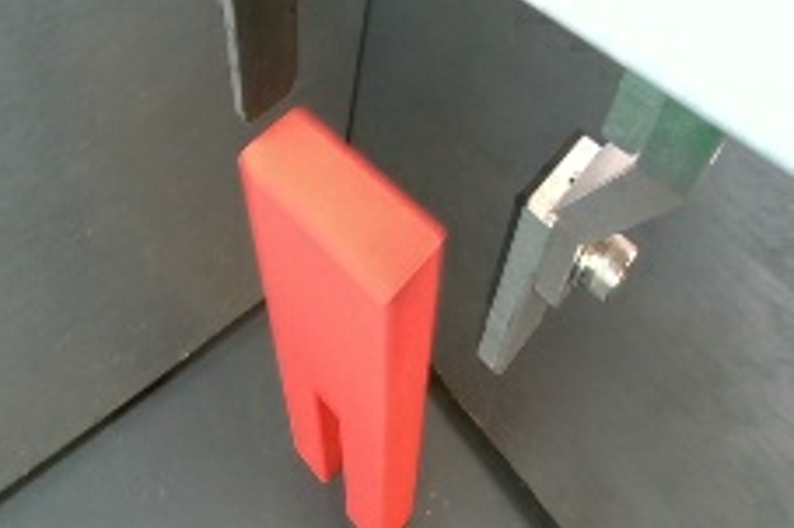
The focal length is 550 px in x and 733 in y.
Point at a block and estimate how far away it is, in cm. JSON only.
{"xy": [351, 264], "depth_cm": 15.1}
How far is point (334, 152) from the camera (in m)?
0.170
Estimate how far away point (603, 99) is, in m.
0.257
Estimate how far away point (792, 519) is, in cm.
20.6
